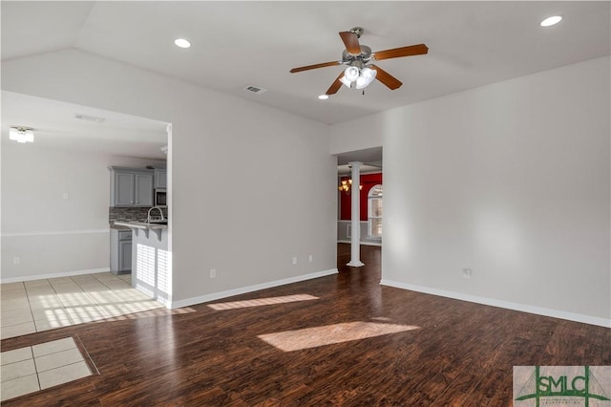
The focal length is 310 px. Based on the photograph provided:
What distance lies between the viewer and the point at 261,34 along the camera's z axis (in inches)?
117

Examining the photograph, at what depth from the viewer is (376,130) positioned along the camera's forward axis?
5469 millimetres

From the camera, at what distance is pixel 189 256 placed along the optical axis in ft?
13.7

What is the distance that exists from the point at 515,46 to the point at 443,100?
4.80ft

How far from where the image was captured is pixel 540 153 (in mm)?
3820

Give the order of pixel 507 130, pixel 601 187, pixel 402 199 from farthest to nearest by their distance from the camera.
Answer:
pixel 402 199 → pixel 507 130 → pixel 601 187

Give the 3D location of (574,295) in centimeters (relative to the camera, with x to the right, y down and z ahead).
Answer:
(313, 107, 360)

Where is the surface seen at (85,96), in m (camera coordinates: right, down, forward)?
(-2.40, -1.16, 3.37)

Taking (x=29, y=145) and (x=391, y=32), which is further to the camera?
(x=29, y=145)

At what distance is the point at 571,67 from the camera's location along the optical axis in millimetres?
3609

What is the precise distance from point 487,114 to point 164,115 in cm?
431

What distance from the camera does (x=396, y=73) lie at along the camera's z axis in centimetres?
380

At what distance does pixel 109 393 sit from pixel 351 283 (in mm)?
3899

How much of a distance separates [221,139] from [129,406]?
3.38 meters

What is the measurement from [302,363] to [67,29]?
3615 mm

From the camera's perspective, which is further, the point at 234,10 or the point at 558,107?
the point at 558,107

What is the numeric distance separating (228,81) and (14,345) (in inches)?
143

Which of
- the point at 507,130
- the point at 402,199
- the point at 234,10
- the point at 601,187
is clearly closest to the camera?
the point at 234,10

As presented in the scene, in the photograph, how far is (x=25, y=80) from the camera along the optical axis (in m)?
3.00

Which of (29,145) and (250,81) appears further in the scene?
(29,145)

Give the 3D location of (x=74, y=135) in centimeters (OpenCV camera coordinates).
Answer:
(-367, -109, 493)

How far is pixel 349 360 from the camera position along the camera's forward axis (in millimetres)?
2654

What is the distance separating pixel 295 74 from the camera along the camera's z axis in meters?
3.86
